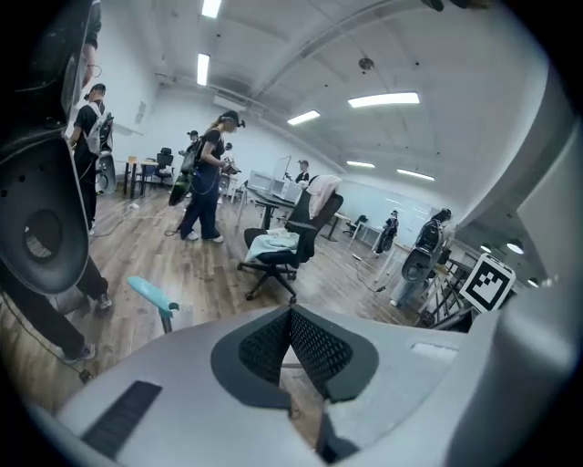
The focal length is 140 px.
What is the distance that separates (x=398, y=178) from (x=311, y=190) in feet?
17.761

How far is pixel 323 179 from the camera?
121.1 cm

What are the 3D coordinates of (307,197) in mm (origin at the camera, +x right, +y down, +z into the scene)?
(173, -387, 1365)

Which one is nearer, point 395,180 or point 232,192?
point 232,192

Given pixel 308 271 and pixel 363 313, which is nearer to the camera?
pixel 363 313

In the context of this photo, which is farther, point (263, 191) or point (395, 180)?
point (395, 180)

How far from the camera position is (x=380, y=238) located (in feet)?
13.096

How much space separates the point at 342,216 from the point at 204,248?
3.404 metres

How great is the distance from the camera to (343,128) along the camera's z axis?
3.917 metres

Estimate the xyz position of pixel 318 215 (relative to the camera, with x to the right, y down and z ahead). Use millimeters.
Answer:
(250, -178, 1212)

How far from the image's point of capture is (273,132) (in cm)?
417.7

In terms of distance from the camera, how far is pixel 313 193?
126.1 centimetres

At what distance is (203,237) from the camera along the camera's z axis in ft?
5.547

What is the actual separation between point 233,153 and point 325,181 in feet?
10.826

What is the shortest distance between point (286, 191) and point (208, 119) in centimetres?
426.5

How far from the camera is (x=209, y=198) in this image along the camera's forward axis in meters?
1.475

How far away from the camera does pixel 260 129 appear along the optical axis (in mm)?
3954
